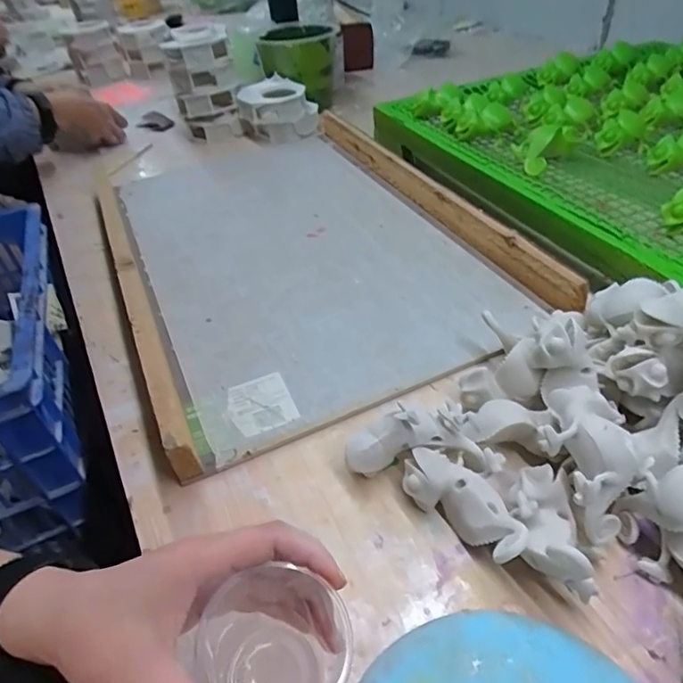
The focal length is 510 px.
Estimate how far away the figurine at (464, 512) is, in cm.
34.2
